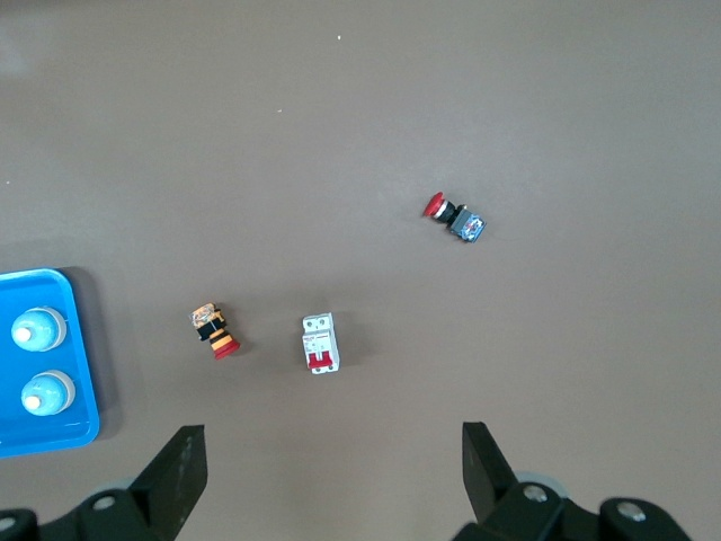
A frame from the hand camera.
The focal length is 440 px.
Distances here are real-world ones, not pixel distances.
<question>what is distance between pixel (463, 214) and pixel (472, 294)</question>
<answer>119 mm.</answer>
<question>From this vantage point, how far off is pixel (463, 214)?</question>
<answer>584 mm.</answer>
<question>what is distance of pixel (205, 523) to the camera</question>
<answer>670 mm.</answer>
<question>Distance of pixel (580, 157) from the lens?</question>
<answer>602 mm.</answer>
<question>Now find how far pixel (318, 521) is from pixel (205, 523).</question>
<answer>176 mm.</answer>
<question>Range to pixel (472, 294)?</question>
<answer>625 mm.</answer>
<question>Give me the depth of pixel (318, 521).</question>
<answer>666 mm.</answer>
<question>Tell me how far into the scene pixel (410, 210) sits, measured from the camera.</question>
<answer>614 mm.</answer>
